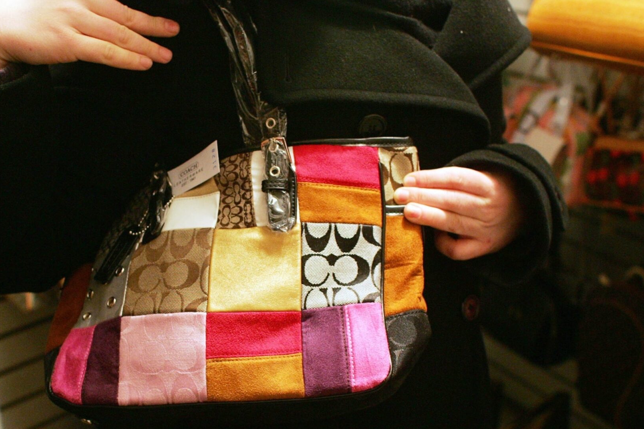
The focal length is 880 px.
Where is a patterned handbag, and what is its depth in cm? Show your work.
Position in the image: (247, 279)
Edges: (52, 395), (415, 167)
Apparent span = sqrt((415 - 52)^2 + (395 - 167)^2) = 429 px
Physical span ≈ 32.0 cm
Depth = focal length * physical span / apparent span = 880 * 32.0 / 429 = 65.6 cm
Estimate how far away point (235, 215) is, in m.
0.664
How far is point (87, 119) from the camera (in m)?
0.700
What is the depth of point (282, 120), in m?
0.678
